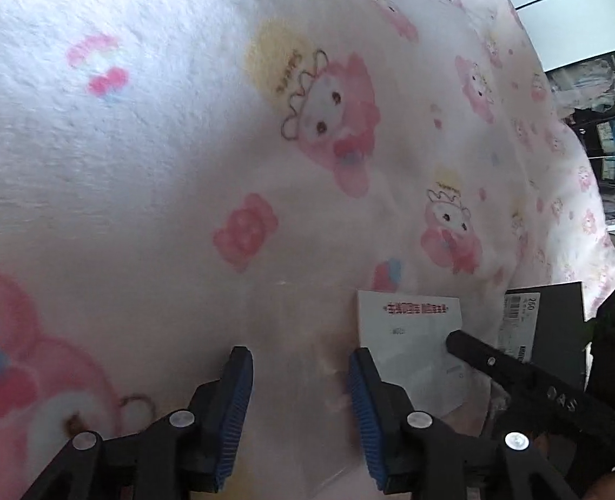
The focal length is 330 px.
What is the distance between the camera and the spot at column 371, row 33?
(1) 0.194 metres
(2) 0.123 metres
1
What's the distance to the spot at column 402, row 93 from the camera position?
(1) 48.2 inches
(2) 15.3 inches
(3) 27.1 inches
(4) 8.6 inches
4
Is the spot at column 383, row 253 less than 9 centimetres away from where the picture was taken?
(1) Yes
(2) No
2
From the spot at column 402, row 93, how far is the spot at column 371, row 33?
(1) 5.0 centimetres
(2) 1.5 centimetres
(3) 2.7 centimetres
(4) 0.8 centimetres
1
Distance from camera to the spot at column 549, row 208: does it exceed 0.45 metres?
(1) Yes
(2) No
1
